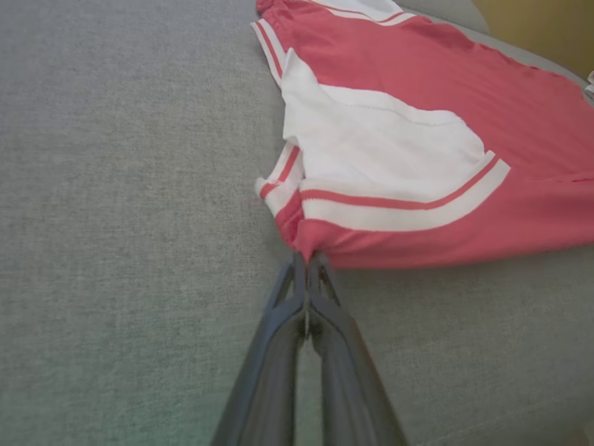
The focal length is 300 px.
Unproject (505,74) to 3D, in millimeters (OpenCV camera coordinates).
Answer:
(217, -156, 308)

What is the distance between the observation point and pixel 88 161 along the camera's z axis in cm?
13.5

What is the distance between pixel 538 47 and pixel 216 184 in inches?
31.65

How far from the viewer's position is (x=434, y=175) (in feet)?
0.557

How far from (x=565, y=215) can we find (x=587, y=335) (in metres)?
0.077

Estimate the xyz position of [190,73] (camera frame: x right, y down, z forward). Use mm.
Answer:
(-62, -87, 180)

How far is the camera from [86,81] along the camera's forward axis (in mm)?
157

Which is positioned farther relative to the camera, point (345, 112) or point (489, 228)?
point (345, 112)

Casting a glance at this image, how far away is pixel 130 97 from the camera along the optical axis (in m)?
0.158

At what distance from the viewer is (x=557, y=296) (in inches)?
7.05

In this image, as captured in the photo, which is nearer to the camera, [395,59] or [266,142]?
[266,142]

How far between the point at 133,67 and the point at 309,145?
109 mm

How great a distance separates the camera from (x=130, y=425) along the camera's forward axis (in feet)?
0.316

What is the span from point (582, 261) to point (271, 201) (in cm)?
22.7

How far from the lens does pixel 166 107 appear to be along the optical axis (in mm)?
161

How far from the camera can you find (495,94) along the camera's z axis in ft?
0.882

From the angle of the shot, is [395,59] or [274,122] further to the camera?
[395,59]

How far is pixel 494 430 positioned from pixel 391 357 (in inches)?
2.53

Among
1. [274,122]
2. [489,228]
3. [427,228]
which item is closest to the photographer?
[427,228]

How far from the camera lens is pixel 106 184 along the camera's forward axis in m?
0.132

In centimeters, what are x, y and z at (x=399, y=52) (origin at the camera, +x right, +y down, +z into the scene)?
(8.5, -14.2, 25.3)

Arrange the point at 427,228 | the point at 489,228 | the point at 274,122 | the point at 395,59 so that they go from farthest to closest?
the point at 395,59 > the point at 274,122 > the point at 489,228 > the point at 427,228

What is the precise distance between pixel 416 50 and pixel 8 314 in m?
0.319
